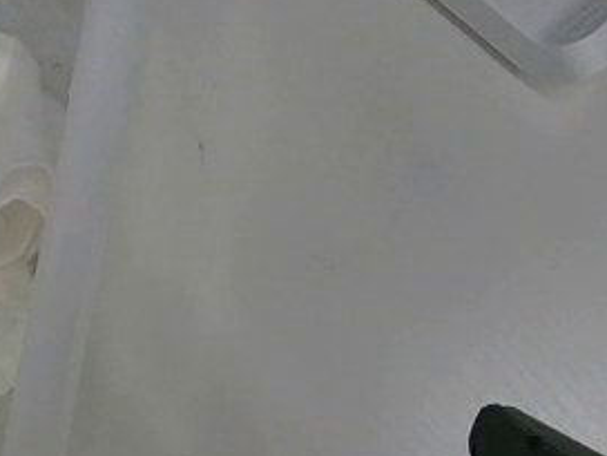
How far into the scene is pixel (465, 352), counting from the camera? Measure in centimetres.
Roughly 32 cm.

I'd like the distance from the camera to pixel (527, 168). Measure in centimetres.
Roughly 34 cm.

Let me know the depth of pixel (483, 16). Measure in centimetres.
Looks like 34 cm.

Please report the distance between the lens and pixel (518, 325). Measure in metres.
Close to 0.32 m.

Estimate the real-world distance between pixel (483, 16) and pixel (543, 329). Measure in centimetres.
My estimate is 12 cm.

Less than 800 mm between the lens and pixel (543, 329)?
yes

